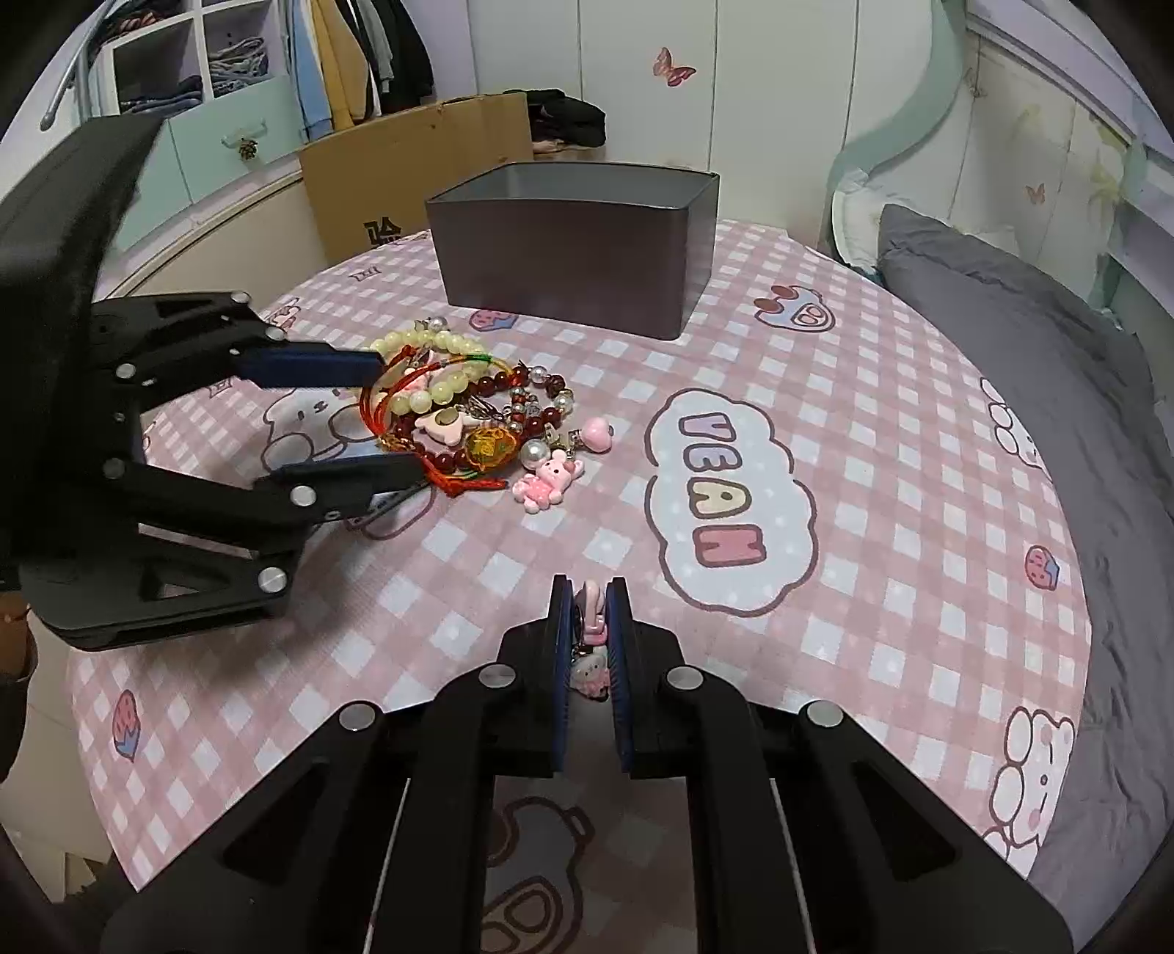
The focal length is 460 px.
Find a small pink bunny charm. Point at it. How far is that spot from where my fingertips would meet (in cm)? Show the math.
Where the fingertips would meet: at (589, 604), depth: about 12.9 cm
Small pink bunny charm: at (536, 492), depth: about 15.1 cm
Ahead = object depth - fingertip depth = 15.1 - 12.9 = 2.2 cm
Right of the fingertips: about -1.8 cm
Down from the fingertips: about -3.2 cm
Distance = sqrt(ahead^2 + right^2 + down^2) = sqrt(2.2^2 + (-1.8)^2 + (-3.2)^2) = 4.3 cm
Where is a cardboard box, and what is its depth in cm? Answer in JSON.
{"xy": [373, 177], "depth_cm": 68.7}
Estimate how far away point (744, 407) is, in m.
0.177
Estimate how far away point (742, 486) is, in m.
0.151
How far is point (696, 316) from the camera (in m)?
0.224
